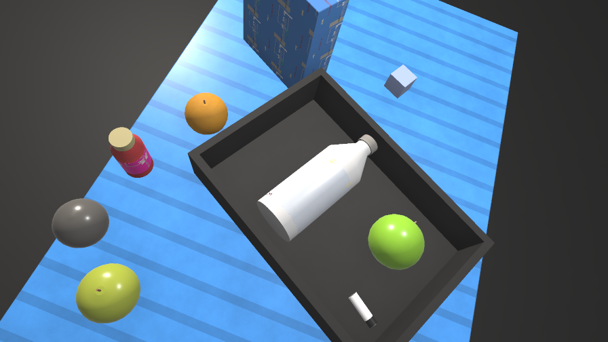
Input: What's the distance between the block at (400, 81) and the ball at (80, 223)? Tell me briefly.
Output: Close to 55.5 centimetres.
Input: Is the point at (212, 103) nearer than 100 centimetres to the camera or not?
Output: Yes.
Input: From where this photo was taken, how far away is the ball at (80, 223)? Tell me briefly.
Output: Somewhere near 46.9 centimetres.
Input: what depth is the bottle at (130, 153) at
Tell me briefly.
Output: Estimated at 50.3 centimetres.
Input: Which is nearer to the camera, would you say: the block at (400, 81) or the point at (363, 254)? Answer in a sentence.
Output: It's the point at (363, 254).
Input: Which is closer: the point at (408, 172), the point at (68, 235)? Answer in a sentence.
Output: Pretty sure it's the point at (68, 235).
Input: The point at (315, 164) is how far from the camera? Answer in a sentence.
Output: It's roughly 50.3 centimetres from the lens.
